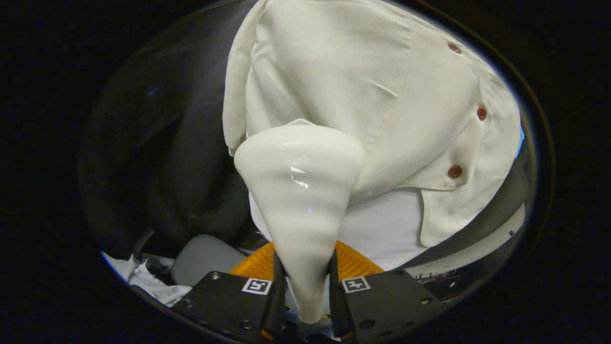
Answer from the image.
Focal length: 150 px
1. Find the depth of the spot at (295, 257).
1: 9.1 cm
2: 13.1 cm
1
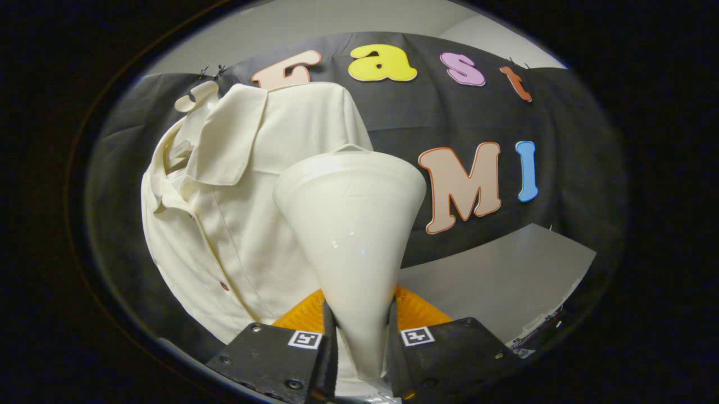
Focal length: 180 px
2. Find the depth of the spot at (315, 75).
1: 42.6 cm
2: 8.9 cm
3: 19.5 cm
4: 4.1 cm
1
